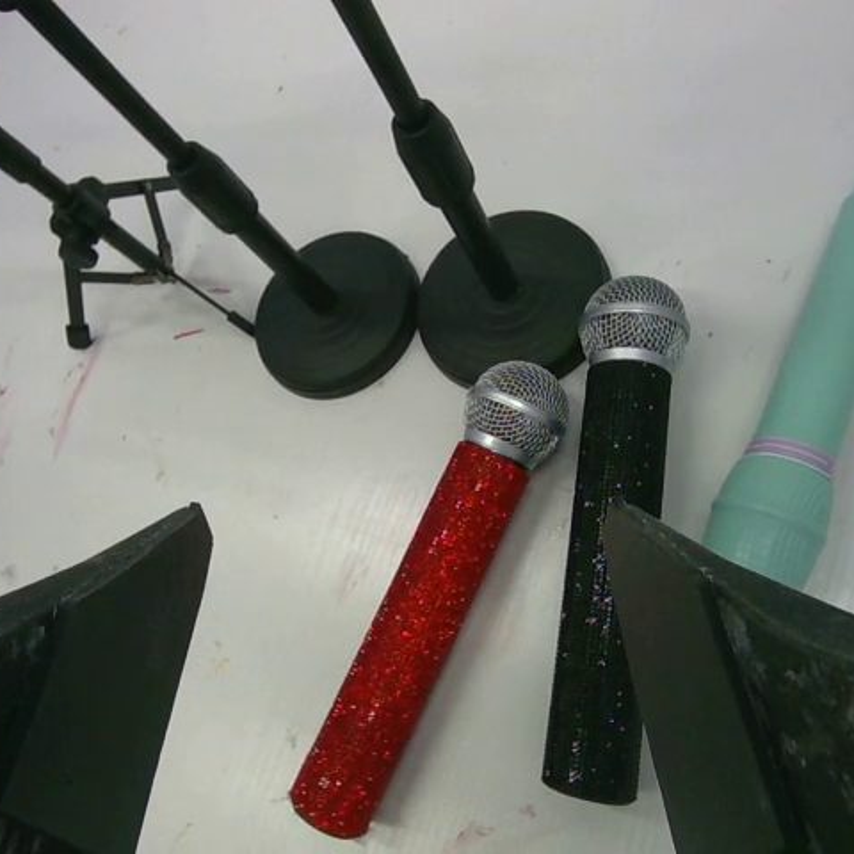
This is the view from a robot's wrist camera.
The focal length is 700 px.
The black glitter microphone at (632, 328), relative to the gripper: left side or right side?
Right.

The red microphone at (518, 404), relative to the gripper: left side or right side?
Right.

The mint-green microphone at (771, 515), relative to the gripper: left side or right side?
Right.

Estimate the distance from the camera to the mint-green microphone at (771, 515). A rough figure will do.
273mm.

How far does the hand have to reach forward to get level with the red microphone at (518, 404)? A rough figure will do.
134mm.

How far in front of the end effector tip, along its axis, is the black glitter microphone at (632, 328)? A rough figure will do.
157mm.

